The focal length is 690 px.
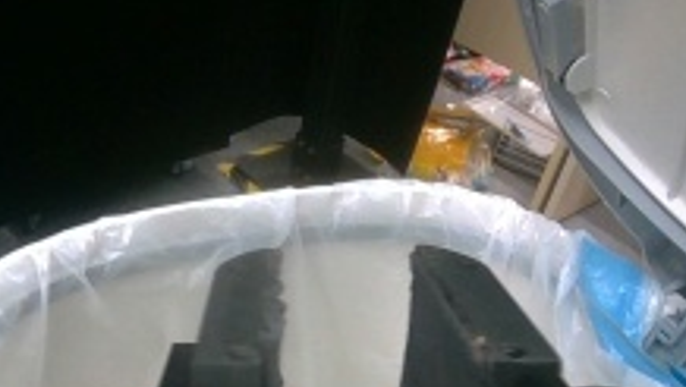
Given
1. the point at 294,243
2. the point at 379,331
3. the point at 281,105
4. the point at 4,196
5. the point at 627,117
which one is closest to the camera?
the point at 627,117

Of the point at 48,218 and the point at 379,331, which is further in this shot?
the point at 48,218

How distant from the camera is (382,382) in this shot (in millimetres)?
277

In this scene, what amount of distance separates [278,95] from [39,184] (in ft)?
1.724

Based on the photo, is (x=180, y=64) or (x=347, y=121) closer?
(x=180, y=64)

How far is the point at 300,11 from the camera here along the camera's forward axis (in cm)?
138.2

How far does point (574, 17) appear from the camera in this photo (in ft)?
0.642

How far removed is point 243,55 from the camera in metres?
1.364

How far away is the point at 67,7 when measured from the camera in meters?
1.083

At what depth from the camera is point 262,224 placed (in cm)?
21.4

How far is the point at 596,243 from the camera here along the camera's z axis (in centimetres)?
21.9

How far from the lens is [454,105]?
6.836 ft

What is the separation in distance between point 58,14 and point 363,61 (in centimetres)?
61.6

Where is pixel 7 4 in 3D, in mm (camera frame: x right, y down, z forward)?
(-510, -287, 1022)

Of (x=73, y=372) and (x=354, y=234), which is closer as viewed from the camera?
(x=73, y=372)

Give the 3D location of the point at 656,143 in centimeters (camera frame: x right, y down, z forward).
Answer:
(8.5, -1.3, 19.6)

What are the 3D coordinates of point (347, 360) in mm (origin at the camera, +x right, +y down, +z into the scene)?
(1, 65, 265)

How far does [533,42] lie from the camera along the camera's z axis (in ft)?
0.698

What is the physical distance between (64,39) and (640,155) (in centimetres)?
108.0

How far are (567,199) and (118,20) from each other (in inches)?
44.93

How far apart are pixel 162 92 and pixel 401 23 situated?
1.563 ft

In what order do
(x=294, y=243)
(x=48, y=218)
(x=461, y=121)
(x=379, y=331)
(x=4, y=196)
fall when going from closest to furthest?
1. (x=294, y=243)
2. (x=379, y=331)
3. (x=4, y=196)
4. (x=48, y=218)
5. (x=461, y=121)

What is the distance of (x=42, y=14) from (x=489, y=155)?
1.213 m
